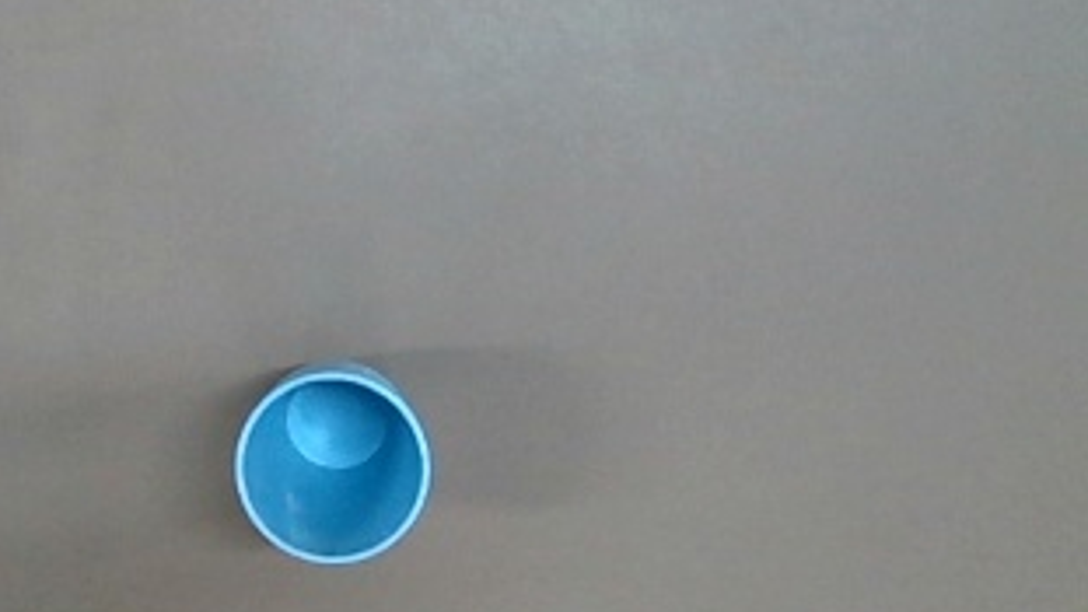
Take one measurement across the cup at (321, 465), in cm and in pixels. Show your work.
Physical size: about 8.7 cm
Edge pixels: (236, 465), (428, 465)
Apparent size = 428 - 236 = 192 px
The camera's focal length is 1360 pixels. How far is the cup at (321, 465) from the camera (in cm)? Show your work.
Depth = focal length * physical size / apparent size = 1360 * 8.7 / 192 = 61.6 cm
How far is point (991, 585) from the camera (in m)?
0.654
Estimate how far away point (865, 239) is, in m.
0.631
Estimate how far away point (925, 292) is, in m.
0.634
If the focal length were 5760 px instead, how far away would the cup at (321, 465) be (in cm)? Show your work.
Depth = focal length * physical size / apparent size = 5760 * 8.7 / 192 = 261.0 cm
